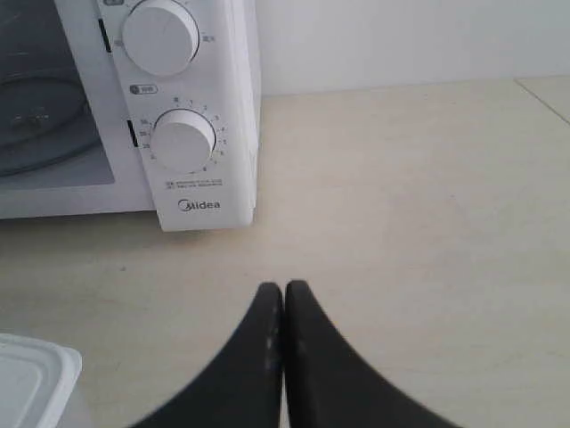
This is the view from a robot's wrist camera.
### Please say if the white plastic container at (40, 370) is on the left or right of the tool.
Left

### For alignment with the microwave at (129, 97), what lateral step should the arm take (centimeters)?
Left 10.6 cm

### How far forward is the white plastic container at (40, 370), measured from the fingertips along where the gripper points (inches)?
Around 2.8 in

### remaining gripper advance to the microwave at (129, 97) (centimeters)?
Around 21.7 cm

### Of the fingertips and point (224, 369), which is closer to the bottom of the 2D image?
Point (224, 369)

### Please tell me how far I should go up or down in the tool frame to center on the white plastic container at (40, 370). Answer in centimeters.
Down 8.3 cm

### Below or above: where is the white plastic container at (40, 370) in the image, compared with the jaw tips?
Below

